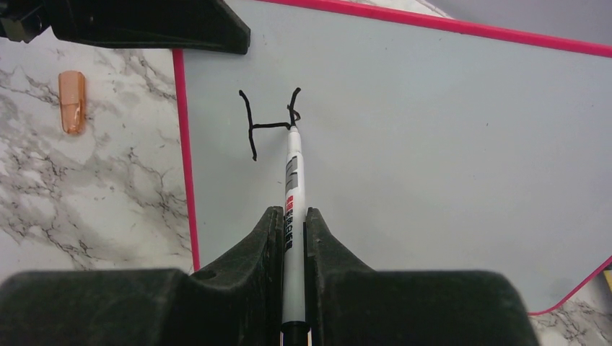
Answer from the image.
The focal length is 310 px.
(1) Work out how far the surface at (x=371, y=158) is from the camera's viewpoint. (in millimeters)
Solution: 227
(2) farther from camera: the surface at (x=590, y=33) or the surface at (x=480, y=103)?
Solution: surface at (x=590, y=33)
(3) Range to the surface at (x=138, y=249)? (in millimeters)
Solution: 352
(4) Which one is closer up, the surface at (x=333, y=107) or the surface at (x=126, y=153)?
Solution: surface at (x=333, y=107)
(5) What distance separates the surface at (x=388, y=96) from the camera? (in millimeters)
Solution: 198
